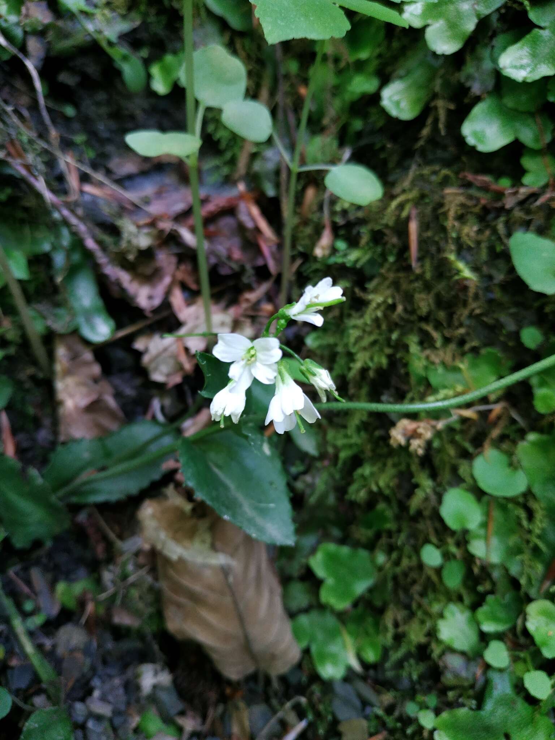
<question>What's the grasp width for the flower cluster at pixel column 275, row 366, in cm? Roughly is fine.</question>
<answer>Approx. 2 centimetres.</answer>
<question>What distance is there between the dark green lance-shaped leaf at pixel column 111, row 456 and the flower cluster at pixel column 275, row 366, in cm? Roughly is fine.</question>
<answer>Approx. 5 centimetres.</answer>
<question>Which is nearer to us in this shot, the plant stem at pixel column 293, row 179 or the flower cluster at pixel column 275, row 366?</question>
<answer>The flower cluster.</answer>
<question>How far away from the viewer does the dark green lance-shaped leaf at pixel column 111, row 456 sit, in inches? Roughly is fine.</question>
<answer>Approx. 5 inches.</answer>
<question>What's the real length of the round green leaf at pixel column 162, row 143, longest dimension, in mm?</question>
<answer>Approx. 12 millimetres.</answer>
